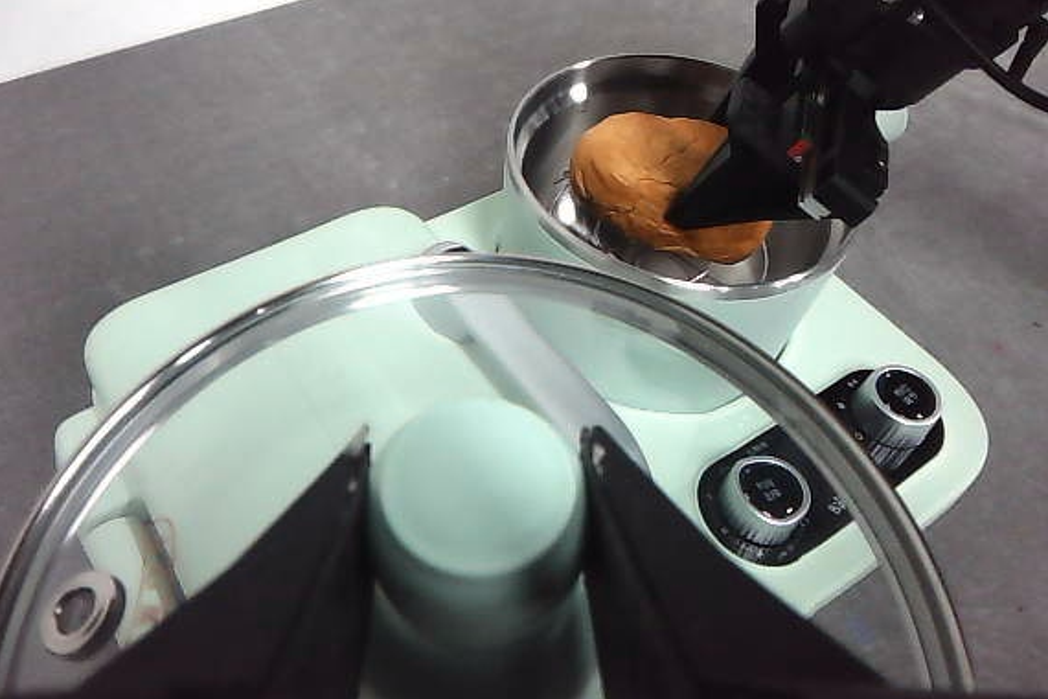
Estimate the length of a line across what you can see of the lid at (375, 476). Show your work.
Actual size ≈ 14.7 cm
Opposite edges: (57, 476), (883, 476)
Apparent size = 883 - 57 = 826 px
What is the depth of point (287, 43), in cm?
65.1
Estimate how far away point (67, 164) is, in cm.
54.9
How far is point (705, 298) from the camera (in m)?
0.328
